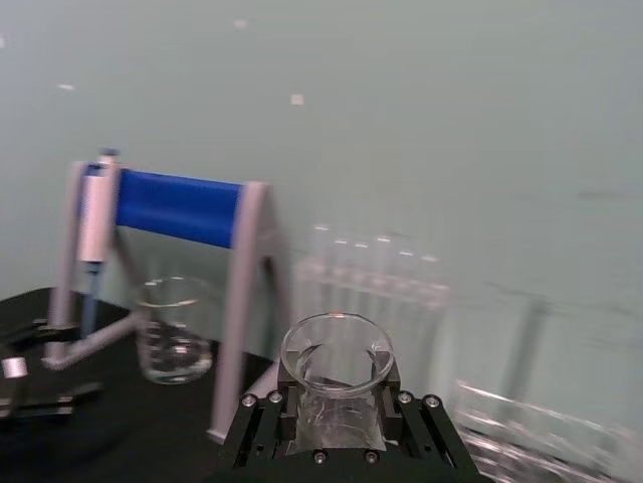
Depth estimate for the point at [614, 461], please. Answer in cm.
It's roughly 38.8 cm from the lens.
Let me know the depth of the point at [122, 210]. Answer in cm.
Roughly 48.7 cm.
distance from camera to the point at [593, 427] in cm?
Estimated at 39.4 cm.
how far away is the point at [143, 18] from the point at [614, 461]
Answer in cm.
Estimated: 75.1 cm.
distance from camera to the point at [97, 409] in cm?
About 46.4 cm.
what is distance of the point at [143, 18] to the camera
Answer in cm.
That's 52.6 cm.
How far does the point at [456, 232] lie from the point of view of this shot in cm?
Its depth is about 41.4 cm.
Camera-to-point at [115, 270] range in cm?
The point at [115, 270] sits about 69.1 cm away.
